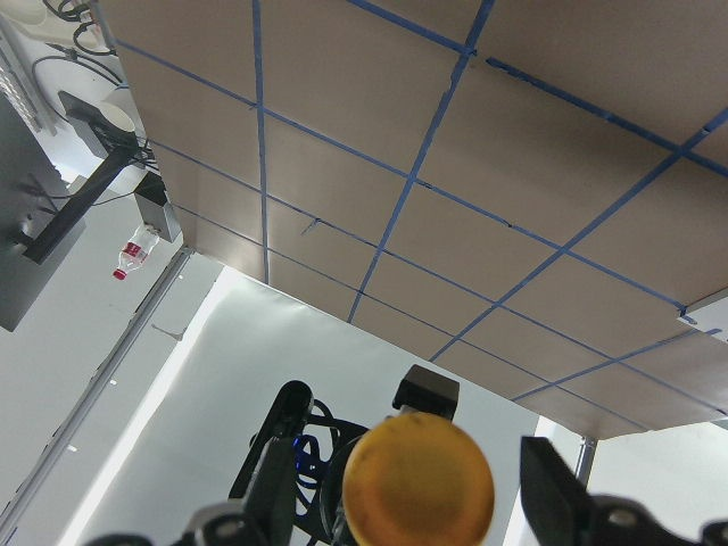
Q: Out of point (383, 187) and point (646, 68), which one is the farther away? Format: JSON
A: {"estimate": "point (383, 187)"}
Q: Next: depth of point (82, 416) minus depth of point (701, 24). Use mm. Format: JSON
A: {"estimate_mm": 786}
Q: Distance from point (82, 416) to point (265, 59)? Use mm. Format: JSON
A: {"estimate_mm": 963}
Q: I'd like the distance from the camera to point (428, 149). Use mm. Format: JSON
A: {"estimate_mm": 685}
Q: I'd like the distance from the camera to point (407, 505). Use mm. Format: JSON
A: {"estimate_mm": 150}
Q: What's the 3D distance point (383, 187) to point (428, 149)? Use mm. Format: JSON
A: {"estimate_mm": 130}
